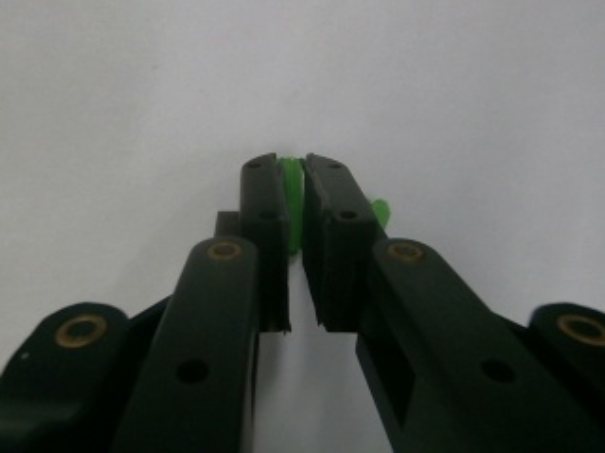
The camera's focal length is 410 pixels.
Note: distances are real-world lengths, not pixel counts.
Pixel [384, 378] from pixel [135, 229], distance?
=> Somewhere around 69 millimeters.
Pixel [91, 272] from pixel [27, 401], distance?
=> Somewhere around 56 millimeters.
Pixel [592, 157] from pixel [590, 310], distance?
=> Somewhere around 78 millimeters.
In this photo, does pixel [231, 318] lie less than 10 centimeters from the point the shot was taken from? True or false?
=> true
